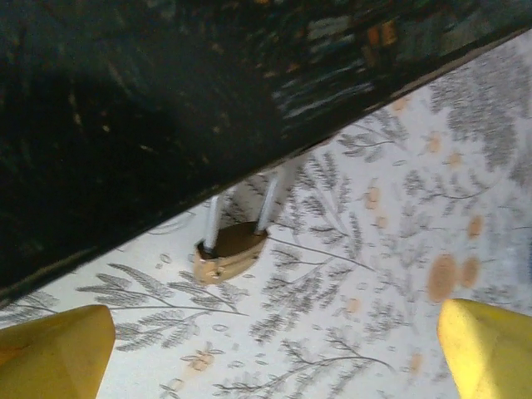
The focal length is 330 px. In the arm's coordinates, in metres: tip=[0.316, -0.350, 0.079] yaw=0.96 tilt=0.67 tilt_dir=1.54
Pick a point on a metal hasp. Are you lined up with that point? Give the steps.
Metal hasp: pixel (229, 249)
Going straight down, the gripper lands at: (203, 269)
Offset right in the picture ≈ 0.012 m
Offset up in the picture ≈ 0.007 m
Picture right, in the arm's axes = (cos(yaw), sin(yaw)) = (cos(0.96), sin(0.96)) = (0.574, 0.819)
Picture up, in the arm's axes = (-sin(yaw), cos(yaw)) = (-0.819, 0.574)
Move = offset right × picture right + offset up × picture up = 0.012 × (0.574, 0.819) + 0.007 × (-0.819, 0.574) = (0.001, 0.014) m
Target = tip + move = (0.316, -0.350) + (0.001, 0.014) = (0.317, -0.336) m
Distance to move = √(0.001² + 0.014²) = 0.014 m
Lined up (within 0.02 m)? 0.014 < 0.02, so yes
